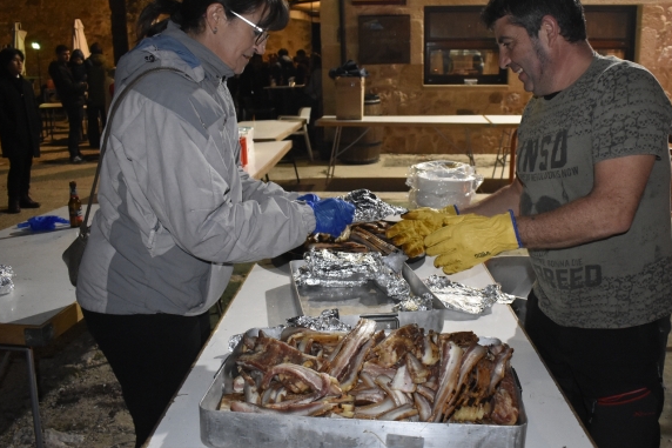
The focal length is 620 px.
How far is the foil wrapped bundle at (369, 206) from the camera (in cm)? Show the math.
Opposite edges: (338, 197), (407, 210)
Real size ≈ 39.6 cm
Size in the image = sqrt((407 - 338)^2 + (210 - 197)^2) = 70 px
Distance from the camera = focal length * real size / size in the image = 620 * 39.6 / 70 = 350.7 cm
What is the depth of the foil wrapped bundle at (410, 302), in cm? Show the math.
Opposite edges: (394, 306), (432, 306)
Real size ≈ 14.5 cm
Size in the image = 432 - 394 = 38 px
Distance from the camera = focal length * real size / size in the image = 620 * 14.5 / 38 = 236.6 cm
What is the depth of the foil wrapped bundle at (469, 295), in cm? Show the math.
Opposite edges: (424, 283), (515, 297)
Real size ≈ 37.3 cm
Size in the image = sqrt((515 - 424)^2 + (297 - 283)^2) = 92 px
Distance from the camera = focal length * real size / size in the image = 620 * 37.3 / 92 = 251.4 cm
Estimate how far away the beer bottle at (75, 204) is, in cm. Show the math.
Opposite edges: (72, 181), (76, 227)
Real size ≈ 29.0 cm
Size in the image = sqrt((76 - 72)^2 + (227 - 181)^2) = 46 px
Distance from the camera = focal length * real size / size in the image = 620 * 29.0 / 46 = 390.9 cm
